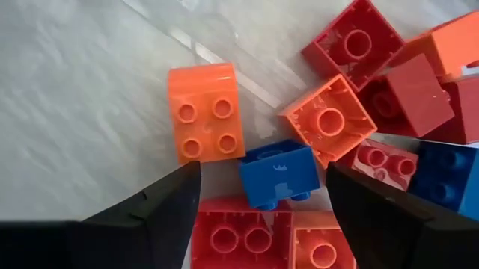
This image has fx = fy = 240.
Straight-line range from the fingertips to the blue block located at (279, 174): 0.8 cm.
